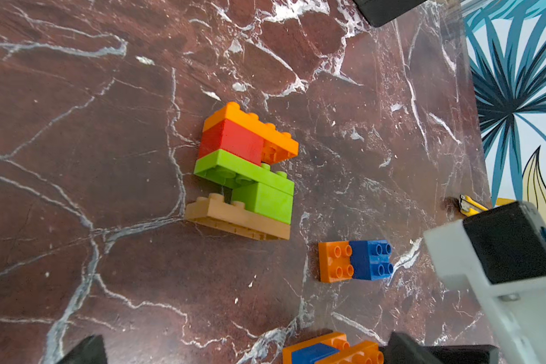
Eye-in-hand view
**how far is the small blue lego brick located at (371, 252) in front of gripper along the direction its pointing**
13.9 cm

**Under 8 cm from my fingertips to the orange brick located at (333, 252)? Write 1 for yes and 0 for no.**
0

**Operator question: is the small blue lego brick located at (371, 252) to the gripper's left in this view? Write 1 for yes and 0 for no.**
0

